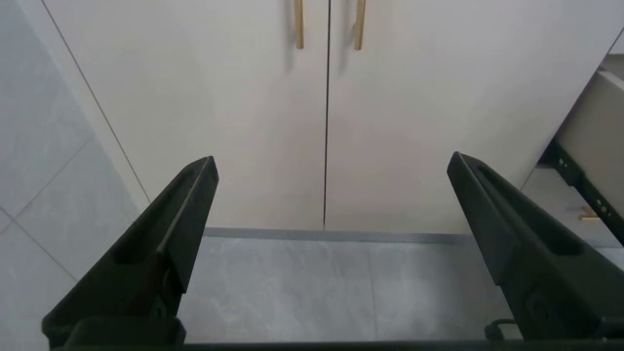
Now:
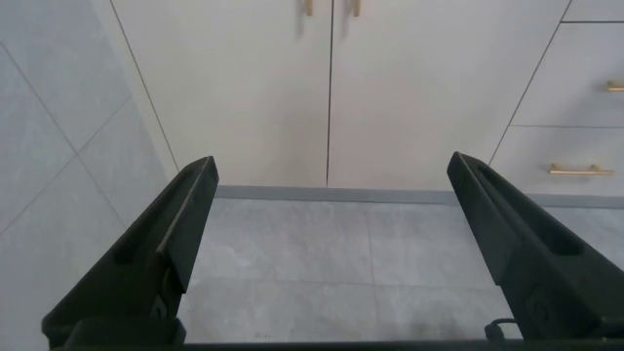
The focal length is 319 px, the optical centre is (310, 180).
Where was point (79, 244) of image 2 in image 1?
[17, 329]
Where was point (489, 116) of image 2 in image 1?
[514, 157]
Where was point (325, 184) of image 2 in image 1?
[321, 226]
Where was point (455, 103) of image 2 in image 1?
[474, 144]
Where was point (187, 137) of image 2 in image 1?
[162, 179]
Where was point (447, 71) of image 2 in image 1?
[466, 109]
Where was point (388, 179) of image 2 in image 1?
[394, 222]
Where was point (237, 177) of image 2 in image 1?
[224, 218]
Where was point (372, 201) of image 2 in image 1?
[375, 240]
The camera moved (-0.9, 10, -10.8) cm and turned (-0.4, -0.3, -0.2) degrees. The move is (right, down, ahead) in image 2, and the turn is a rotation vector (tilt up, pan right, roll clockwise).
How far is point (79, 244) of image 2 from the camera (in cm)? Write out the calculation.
In image 1: (17, 329)
Lens distortion: small
With the camera's turn undone = (17, 329) rotated by (0.4, 0.3, 0.2) degrees = (20, 325)
Parallax in y = 325 - 244 = 81 px
Pixels from centre = 325 - 180 = 145 px
Depth = (focal length * move down - pixels from centre * move ahead) / parallax = (319 * 10 - 145 * (-10.8)) / 81 = (3190 - (-1566)) / 81 = 4756 / 81 = 58.7 cm
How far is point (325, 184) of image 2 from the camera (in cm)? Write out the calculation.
In image 1: (321, 226)
Lens distortion: small
With the camera's turn undone = (321, 226) rotated by (0.4, 0.3, 0.2) degrees = (323, 224)
Parallax in y = 224 - 184 = 40 px
Pixels from centre = 224 - 180 = 44 px
Depth = (focal length * move down - pixels from centre * move ahead) / parallax = (319 * 10 - 44 * (-10.8)) / 40 = (3190 - (-475.2)) / 40 = 3665.2 / 40 = 91.6 cm
